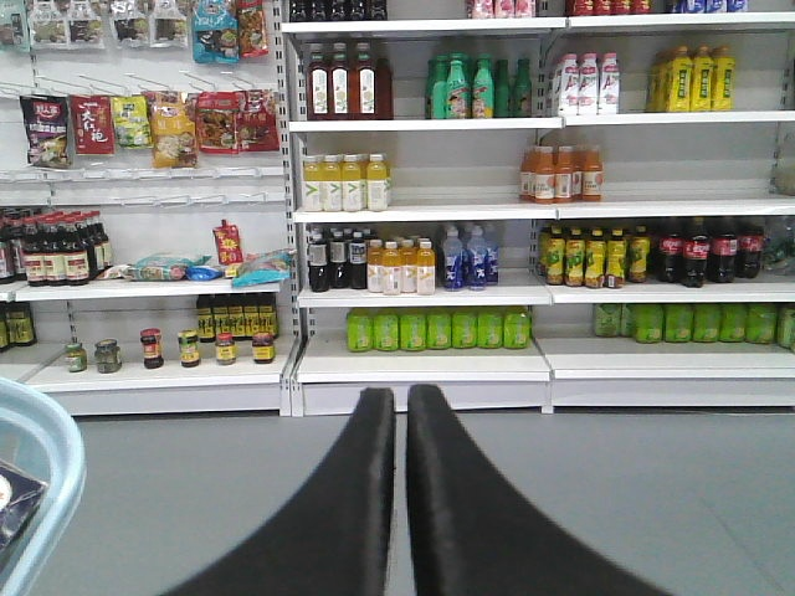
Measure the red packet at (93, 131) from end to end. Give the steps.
Physical span ~ 20.4 cm
Endpoints: (89, 96), (96, 154)
Apparent span = sqrt((96 - 89)**2 + (154 - 96)**2) = 58 px
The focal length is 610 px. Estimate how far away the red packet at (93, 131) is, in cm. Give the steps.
Distance from the camera = focal length * physical span / apparent span = 610 * 20.4 / 58 = 214.6 cm
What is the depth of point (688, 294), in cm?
208.7
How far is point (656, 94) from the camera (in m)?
2.137
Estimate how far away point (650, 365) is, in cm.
212.3
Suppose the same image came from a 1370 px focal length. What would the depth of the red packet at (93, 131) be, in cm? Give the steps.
Distance from the camera = focal length * physical span / apparent span = 1370 * 20.4 / 58 = 481.9 cm
